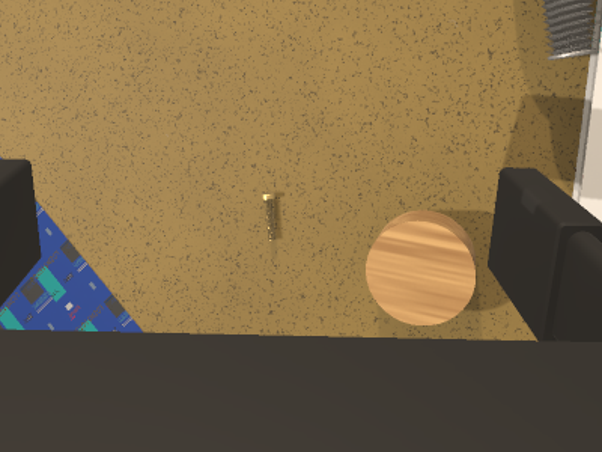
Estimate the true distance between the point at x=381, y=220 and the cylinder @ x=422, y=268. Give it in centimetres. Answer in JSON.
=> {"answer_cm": 3.0}
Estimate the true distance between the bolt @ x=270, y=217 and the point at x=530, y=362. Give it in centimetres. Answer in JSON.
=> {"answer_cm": 20.2}
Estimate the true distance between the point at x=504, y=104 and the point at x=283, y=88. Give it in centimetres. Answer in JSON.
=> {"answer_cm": 8.5}
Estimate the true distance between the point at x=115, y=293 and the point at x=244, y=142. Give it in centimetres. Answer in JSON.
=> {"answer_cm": 9.6}
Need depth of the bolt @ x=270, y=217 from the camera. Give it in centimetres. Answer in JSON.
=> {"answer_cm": 26.4}
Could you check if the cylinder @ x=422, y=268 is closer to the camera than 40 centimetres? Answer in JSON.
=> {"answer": true}
